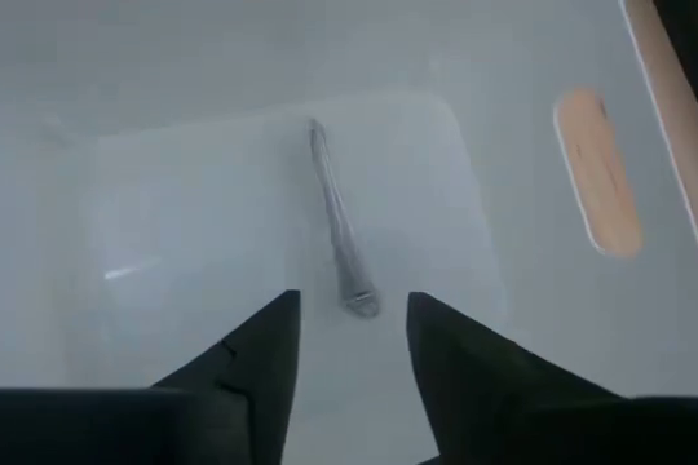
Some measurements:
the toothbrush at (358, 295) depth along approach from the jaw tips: 2.1 inches.
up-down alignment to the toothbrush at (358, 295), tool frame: 1.0 inches down.
